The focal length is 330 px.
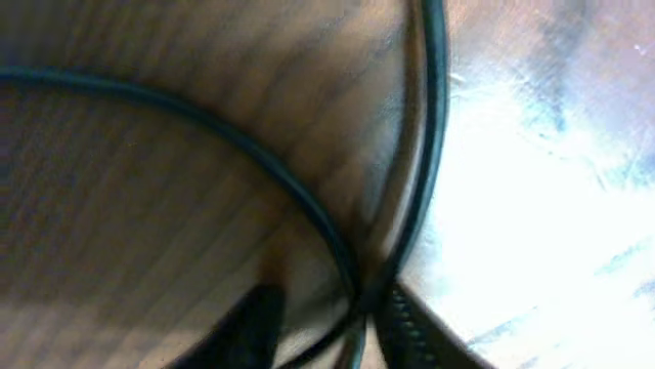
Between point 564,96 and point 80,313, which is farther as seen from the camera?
point 80,313

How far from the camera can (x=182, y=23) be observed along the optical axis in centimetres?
7.0

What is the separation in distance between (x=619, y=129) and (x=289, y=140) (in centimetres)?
7.8

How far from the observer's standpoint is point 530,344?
0.101 meters

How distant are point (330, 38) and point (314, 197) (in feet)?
0.122

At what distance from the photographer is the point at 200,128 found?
0.078 metres

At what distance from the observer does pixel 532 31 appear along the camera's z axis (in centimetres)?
7.0

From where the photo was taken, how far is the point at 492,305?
96 mm

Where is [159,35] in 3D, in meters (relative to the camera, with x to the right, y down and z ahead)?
(-0.037, -0.032, 0.071)

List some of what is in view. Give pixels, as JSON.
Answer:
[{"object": "thin black cable", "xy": [435, 92]}]

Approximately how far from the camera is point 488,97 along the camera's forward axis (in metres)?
0.075

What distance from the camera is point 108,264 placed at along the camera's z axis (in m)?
0.092

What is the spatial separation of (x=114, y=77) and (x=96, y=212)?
0.118ft

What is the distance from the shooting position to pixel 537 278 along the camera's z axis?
93mm

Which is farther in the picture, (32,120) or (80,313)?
(80,313)

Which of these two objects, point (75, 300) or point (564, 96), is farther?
point (75, 300)

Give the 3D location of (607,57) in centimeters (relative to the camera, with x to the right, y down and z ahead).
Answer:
(6.0, -2.8, 7.2)

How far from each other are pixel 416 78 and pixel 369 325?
0.069 m
